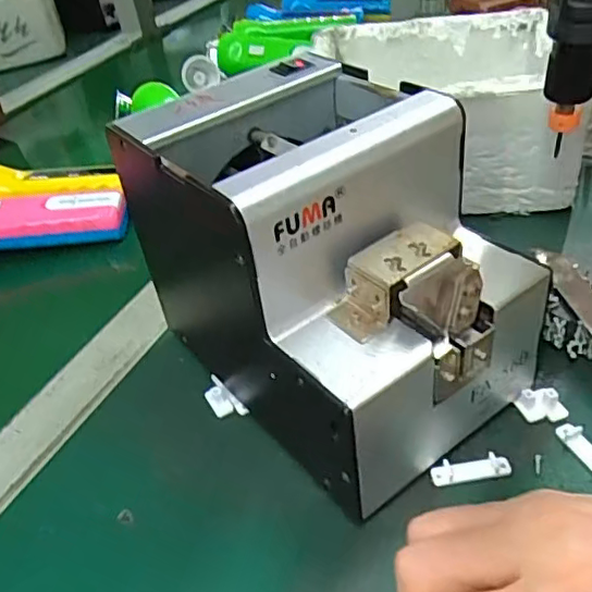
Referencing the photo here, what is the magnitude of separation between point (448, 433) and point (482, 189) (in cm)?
21.4

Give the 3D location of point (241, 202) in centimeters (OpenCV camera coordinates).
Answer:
(-2.0, -3.5, 23.6)

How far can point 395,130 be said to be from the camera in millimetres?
271

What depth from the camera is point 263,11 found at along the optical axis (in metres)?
0.79

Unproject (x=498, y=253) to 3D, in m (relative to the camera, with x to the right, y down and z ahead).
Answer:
(0.097, -0.021, 0.303)

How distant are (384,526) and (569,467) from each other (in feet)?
0.31

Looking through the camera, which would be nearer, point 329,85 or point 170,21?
point 329,85

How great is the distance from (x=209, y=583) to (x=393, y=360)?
125mm

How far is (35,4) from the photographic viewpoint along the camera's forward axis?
809mm

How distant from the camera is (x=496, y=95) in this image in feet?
1.31

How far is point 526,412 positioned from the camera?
0.33 m

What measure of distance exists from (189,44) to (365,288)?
0.93m

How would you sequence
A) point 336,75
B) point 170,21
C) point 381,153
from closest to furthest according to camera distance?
point 381,153, point 336,75, point 170,21

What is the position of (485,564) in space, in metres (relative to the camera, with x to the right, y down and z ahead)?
(0.059, 0.083, 0.196)

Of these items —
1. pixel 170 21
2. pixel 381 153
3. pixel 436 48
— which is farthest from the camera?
pixel 170 21

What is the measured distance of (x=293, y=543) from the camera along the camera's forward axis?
0.28m

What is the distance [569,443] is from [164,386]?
219mm

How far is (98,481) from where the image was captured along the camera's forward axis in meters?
0.32

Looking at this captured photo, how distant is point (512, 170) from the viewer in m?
0.44

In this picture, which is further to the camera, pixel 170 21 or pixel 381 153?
pixel 170 21

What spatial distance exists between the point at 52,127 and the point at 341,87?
723mm

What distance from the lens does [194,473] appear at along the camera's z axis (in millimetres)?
317
